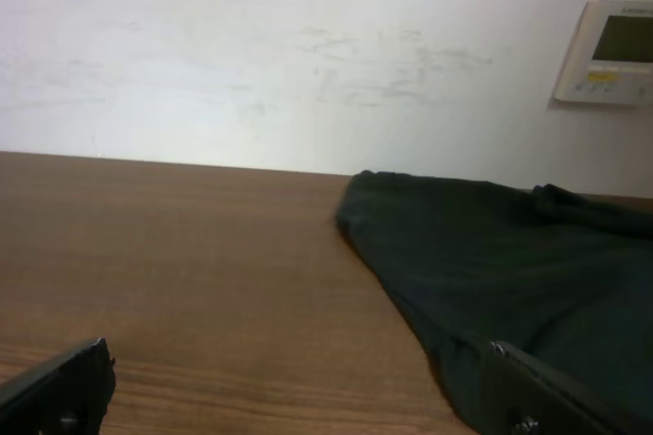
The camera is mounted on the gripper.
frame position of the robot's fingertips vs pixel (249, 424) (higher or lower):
Higher.
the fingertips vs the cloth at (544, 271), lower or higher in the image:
Lower.
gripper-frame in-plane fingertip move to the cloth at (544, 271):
0.24 m right, then 0.13 m down.
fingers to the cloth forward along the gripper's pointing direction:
0.25 m.
